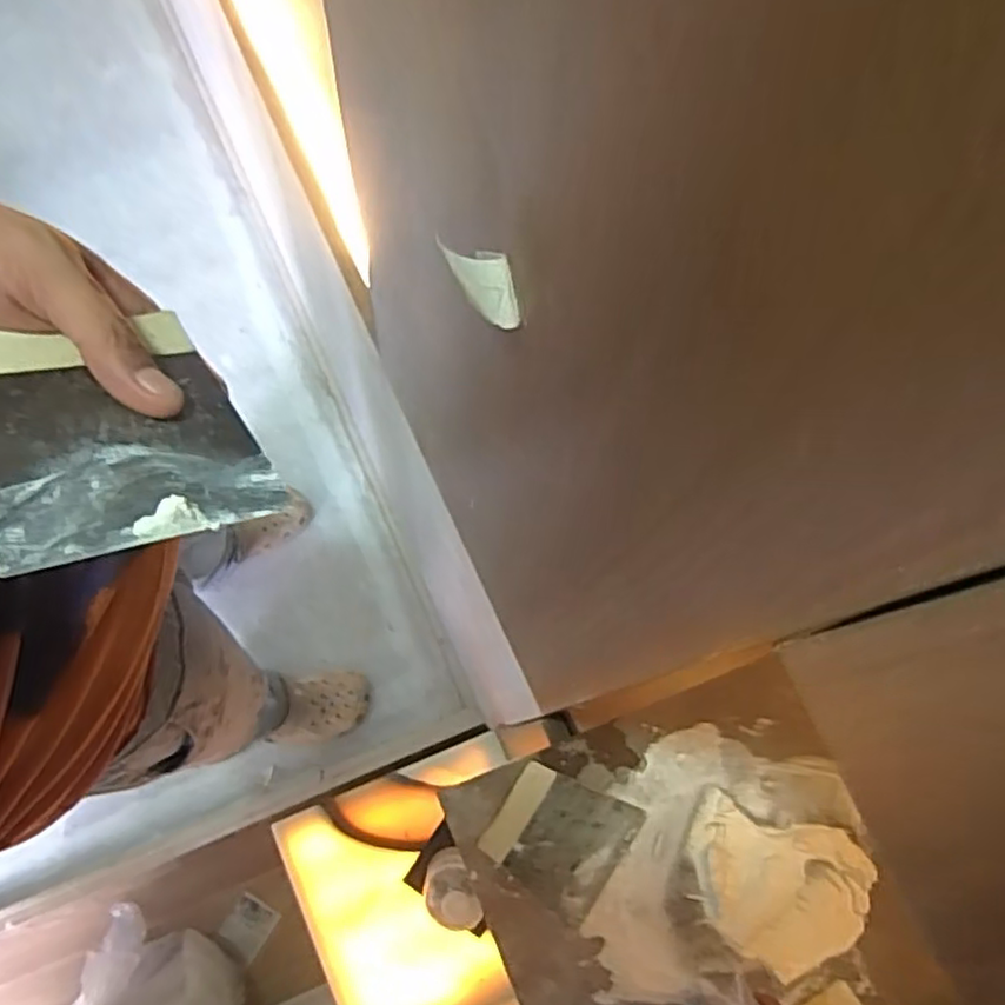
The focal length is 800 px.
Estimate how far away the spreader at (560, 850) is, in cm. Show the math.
Endpoints: (502, 801), (613, 870)
Real span ≈ 10.6 cm
Apparent span = √((613 − 502)² + (870 − 801)²) = 131 px
Depth = focal length × real span / apparent span = 800 × 10.6 / 131 = 64.7 cm
